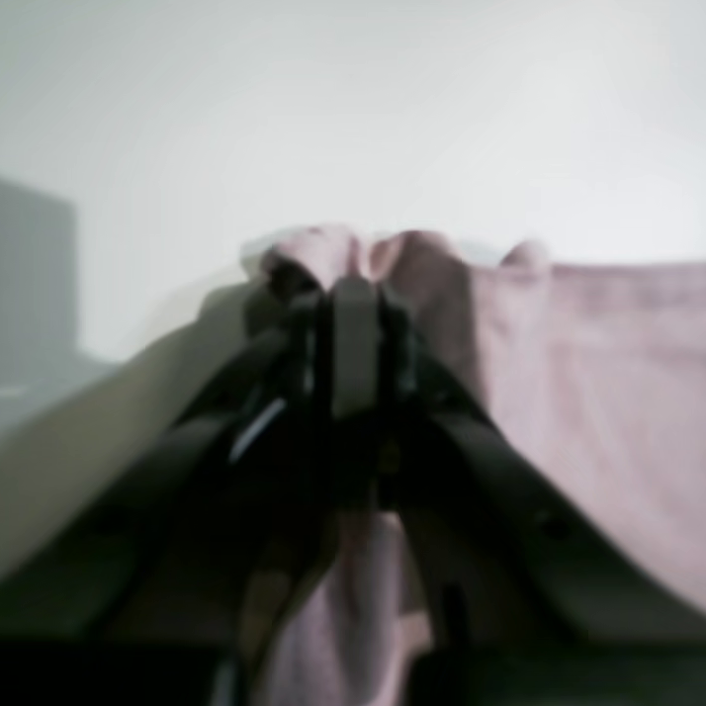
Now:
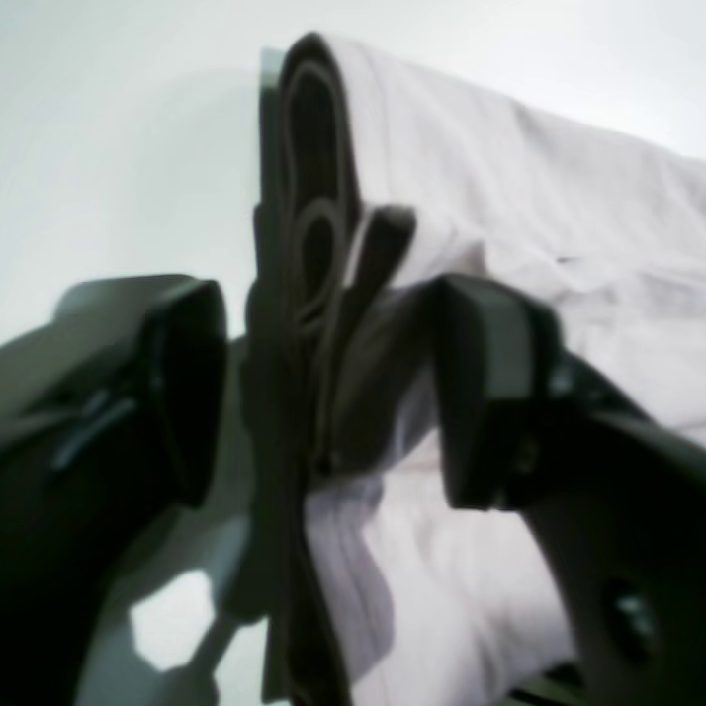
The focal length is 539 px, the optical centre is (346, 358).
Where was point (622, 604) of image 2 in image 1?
on the gripper
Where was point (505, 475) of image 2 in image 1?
on the gripper
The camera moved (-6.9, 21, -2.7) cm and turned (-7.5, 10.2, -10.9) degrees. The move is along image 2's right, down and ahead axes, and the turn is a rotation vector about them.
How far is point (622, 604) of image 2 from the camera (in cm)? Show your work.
Match in image 1: it moves with the camera, so can't triangulate
Depth ≈ 7.0 cm
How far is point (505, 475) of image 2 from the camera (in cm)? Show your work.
Match in image 1: it moves with the camera, so can't triangulate
Depth ≈ 8.7 cm
